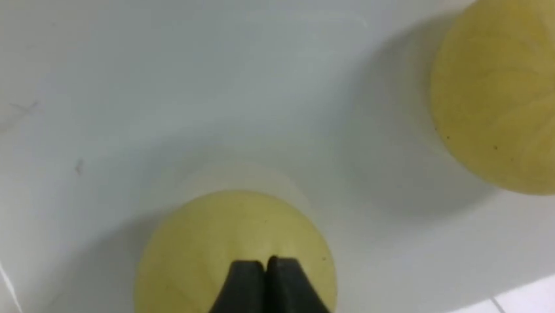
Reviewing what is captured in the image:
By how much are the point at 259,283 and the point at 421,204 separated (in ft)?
0.314

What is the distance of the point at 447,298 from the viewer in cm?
19.3

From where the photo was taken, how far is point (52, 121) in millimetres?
171

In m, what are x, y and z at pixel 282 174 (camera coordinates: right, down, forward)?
(0.002, 0.005, 0.181)

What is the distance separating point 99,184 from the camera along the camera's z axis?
6.96 inches

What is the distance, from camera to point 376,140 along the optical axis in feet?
0.595

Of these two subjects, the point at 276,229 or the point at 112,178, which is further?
the point at 112,178

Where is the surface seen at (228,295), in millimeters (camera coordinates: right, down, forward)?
(-8, 23, 99)

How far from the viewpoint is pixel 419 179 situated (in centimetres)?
18.5

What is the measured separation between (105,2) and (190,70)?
0.030 m

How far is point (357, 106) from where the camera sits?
179 millimetres

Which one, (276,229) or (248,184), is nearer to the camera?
(276,229)

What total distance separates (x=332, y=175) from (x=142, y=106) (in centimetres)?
6.1

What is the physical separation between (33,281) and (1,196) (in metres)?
0.028

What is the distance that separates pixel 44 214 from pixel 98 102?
0.127 feet

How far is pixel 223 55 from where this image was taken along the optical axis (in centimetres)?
17.2

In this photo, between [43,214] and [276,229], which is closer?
[276,229]

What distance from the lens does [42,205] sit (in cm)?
17.6

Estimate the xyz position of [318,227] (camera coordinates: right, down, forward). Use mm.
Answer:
(13, 22, 185)

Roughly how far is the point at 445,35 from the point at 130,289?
0.123 m

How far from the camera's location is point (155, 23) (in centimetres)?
16.8
